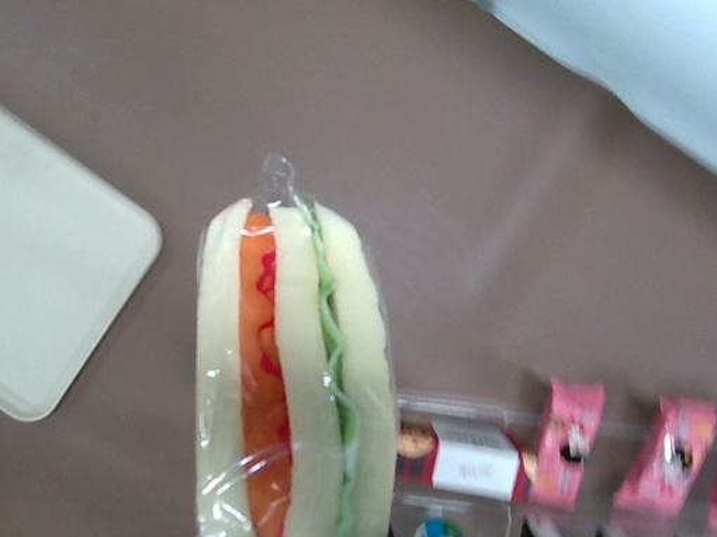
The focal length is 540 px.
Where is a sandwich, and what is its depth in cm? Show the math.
Position in the image: (295, 390)
Endpoints: (197, 434), (395, 436)
Span in the image = √((395 − 197)² + (436 − 434)²) = 198 px
True span ≈ 4.8 cm
Depth = focal length × true span ÷ span in the image = 540 × 4.8 ÷ 198 = 13.1 cm
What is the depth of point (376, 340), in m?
0.15
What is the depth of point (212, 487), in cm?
12.4
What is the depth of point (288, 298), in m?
0.15
